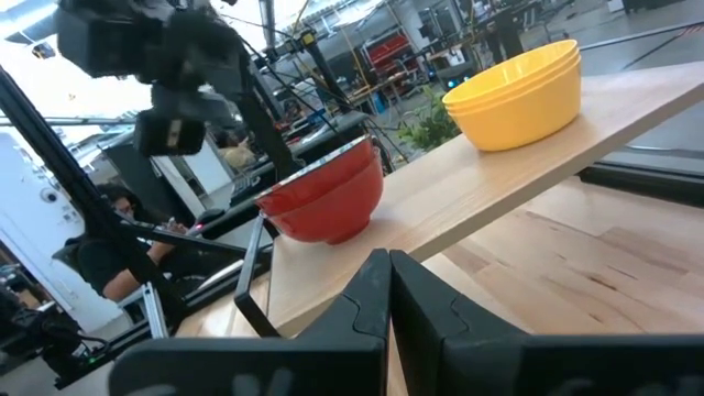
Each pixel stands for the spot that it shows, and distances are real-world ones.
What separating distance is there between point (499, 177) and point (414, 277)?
0.740 feet

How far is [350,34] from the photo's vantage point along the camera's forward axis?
3.661 meters

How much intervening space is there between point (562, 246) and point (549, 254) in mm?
17

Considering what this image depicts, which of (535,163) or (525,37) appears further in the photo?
(525,37)

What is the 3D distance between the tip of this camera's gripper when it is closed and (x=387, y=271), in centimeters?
2.2

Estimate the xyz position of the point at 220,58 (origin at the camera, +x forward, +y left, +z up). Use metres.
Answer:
(0.300, 0.112, 0.119)

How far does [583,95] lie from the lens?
0.349m

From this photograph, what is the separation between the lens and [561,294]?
34.1 centimetres

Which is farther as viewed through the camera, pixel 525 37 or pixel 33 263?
pixel 525 37

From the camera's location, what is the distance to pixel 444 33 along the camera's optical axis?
3627 mm

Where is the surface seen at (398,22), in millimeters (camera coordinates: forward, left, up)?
(3618, -457, 1800)

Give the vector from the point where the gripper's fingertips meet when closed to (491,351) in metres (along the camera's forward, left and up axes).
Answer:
(-0.066, -0.006, 0.000)

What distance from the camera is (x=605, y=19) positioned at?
11.620 feet

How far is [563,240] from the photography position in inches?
15.94

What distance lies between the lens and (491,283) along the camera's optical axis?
1.318 ft

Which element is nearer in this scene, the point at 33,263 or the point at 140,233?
the point at 140,233

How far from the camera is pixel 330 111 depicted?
1629 millimetres

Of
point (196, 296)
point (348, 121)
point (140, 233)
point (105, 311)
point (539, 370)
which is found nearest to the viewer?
point (539, 370)

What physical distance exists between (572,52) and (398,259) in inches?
11.14

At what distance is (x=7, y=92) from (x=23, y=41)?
127.04 inches

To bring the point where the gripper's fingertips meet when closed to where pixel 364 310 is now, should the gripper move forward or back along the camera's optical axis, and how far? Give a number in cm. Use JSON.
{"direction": "back", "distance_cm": 4.2}

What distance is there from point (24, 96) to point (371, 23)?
11.449 ft

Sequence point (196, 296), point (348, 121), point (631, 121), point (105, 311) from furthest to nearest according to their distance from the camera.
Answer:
point (105, 311) → point (348, 121) → point (196, 296) → point (631, 121)

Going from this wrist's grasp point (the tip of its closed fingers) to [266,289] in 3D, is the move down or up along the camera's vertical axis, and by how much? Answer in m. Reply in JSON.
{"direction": "down", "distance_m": 0.060}

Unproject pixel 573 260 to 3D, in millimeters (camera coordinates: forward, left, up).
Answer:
(372, -231, -63)

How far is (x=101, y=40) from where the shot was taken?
0.892ft

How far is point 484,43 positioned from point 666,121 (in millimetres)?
3866
